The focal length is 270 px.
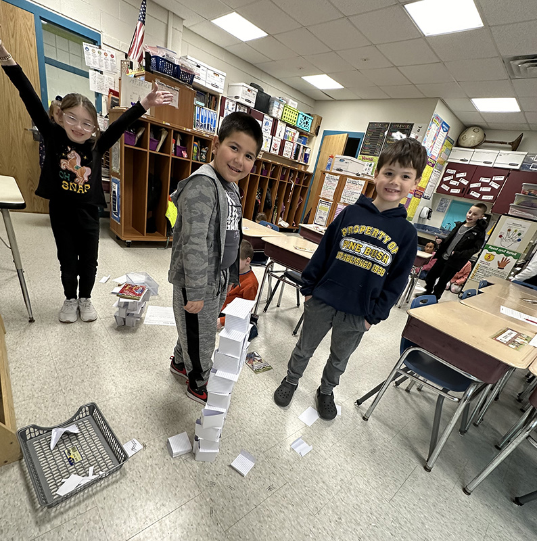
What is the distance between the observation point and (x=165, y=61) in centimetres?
298

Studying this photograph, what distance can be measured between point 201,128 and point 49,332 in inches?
138

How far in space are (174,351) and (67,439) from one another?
59cm

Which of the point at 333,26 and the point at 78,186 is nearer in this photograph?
the point at 78,186

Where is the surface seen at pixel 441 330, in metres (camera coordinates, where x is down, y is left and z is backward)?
(0.28, -0.81, -1.25)

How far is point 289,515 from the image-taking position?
1.03 metres

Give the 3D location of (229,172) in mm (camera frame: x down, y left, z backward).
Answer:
(-396, 156, -1075)

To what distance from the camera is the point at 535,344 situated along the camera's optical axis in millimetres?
1355

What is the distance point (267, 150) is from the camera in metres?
5.32

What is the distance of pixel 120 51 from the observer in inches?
142

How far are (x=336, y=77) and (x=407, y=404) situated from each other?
16.9ft

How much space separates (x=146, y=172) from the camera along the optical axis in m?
3.18

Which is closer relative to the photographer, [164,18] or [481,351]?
[481,351]

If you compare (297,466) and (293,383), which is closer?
(297,466)

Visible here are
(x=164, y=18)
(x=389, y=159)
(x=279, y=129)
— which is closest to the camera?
(x=389, y=159)

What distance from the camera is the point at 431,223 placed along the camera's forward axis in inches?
233

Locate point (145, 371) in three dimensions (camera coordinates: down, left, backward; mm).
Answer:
(581, 706, -1536)

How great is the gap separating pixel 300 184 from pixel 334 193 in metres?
1.44

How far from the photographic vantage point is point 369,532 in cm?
103

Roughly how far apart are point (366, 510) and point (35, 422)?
1.44 metres

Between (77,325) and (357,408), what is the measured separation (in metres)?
1.88

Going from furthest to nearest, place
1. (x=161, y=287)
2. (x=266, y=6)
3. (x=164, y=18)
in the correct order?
1. (x=164, y=18)
2. (x=266, y=6)
3. (x=161, y=287)

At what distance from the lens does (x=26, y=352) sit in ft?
4.83
